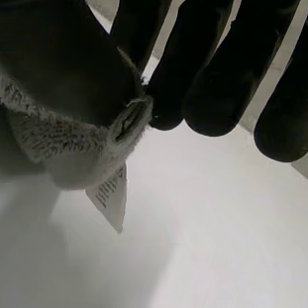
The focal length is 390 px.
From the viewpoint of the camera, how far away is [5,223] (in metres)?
0.206

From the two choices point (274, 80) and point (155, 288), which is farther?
point (274, 80)

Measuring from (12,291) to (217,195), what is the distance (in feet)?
0.861

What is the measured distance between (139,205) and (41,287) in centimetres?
12.0

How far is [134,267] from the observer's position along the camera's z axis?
9.57 inches

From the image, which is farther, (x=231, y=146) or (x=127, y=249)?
(x=231, y=146)

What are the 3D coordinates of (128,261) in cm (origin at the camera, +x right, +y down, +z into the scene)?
(-1.6, 6.8, 24.4)

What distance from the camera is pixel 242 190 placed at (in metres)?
0.462

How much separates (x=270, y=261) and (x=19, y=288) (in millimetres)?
259

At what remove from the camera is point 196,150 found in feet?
1.538

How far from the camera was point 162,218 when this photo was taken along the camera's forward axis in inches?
12.10

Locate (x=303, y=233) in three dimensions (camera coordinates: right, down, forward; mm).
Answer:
(188, 100, 484)

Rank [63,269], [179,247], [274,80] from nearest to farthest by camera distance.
[63,269] → [179,247] → [274,80]

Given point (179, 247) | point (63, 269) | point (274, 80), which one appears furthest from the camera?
point (274, 80)

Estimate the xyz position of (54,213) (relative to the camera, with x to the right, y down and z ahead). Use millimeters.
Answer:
(-59, 36, 234)

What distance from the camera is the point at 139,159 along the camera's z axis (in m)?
0.361

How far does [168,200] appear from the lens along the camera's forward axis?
1.099 feet

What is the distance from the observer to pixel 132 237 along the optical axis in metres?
0.266

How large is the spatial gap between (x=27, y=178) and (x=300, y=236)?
35.5 centimetres

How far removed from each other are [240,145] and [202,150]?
0.144m

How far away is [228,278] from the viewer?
301 millimetres

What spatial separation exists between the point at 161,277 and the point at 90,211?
64 millimetres
